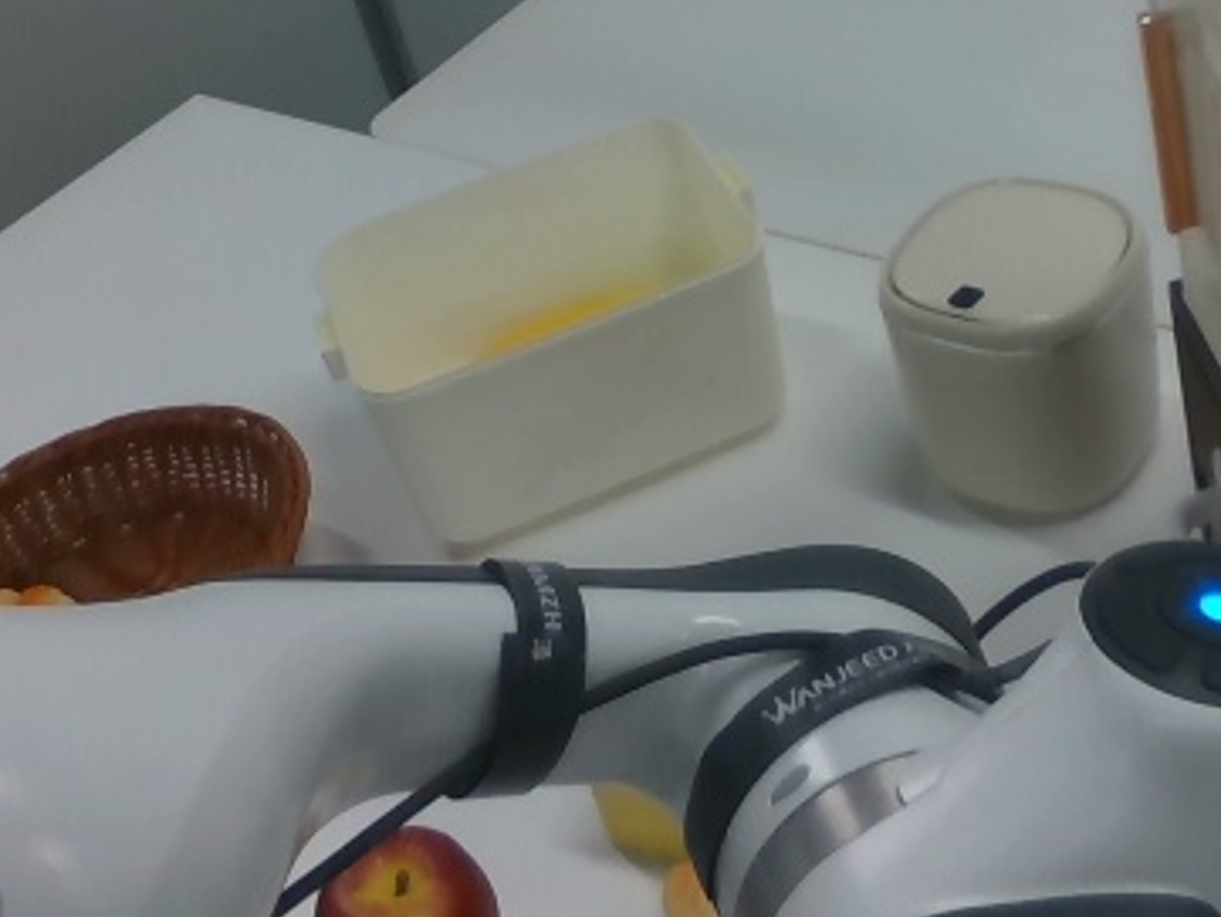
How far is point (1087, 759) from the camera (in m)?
0.494
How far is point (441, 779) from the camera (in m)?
0.557
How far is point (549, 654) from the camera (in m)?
0.554
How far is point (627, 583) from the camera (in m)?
0.586
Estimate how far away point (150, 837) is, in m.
0.416
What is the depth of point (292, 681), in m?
0.476
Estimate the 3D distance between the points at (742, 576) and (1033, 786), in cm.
12.6
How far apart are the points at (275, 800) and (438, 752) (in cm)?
10.5
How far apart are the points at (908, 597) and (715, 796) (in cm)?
8.2
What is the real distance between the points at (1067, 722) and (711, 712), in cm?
11.3
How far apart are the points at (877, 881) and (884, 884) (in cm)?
0.2
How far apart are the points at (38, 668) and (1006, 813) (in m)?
0.227
